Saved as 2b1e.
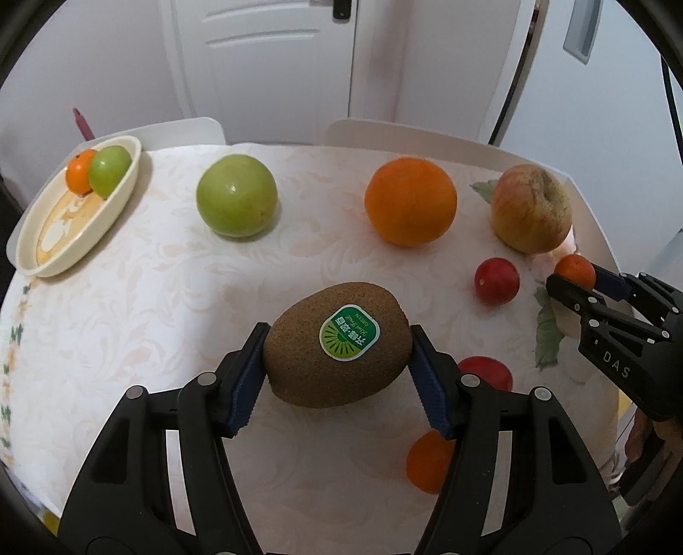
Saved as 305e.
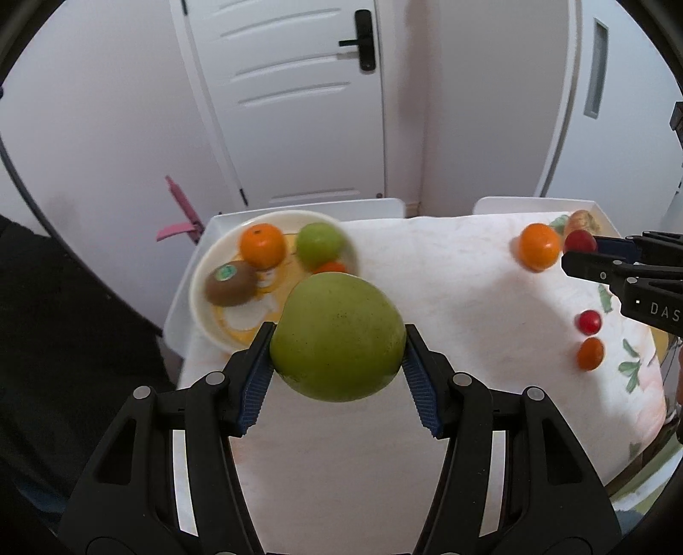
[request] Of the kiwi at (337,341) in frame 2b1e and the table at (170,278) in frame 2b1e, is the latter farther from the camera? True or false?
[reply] True
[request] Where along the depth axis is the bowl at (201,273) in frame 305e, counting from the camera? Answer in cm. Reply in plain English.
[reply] The scene depth at the bowl at (201,273) in frame 305e is 28.1 cm.
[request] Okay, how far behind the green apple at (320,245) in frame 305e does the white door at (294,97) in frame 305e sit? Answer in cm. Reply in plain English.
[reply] Compared with the green apple at (320,245) in frame 305e, the white door at (294,97) in frame 305e is farther from the lens by 66.6 cm.
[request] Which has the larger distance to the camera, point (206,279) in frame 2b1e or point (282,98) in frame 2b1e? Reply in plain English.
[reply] Of point (206,279) in frame 2b1e and point (282,98) in frame 2b1e, the camera is farther from point (282,98) in frame 2b1e.
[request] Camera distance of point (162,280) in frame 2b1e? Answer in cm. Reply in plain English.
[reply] Point (162,280) in frame 2b1e sits 14.9 cm from the camera.
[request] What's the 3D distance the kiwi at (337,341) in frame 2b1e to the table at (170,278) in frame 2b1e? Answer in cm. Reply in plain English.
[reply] The kiwi at (337,341) in frame 2b1e and the table at (170,278) in frame 2b1e sit about 13.3 cm from each other.
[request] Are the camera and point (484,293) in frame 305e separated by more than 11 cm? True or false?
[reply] True
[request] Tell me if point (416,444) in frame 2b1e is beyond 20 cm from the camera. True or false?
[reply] False
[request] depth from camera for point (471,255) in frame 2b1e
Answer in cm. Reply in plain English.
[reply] The distance from the camera to point (471,255) in frame 2b1e is 17.4 cm.
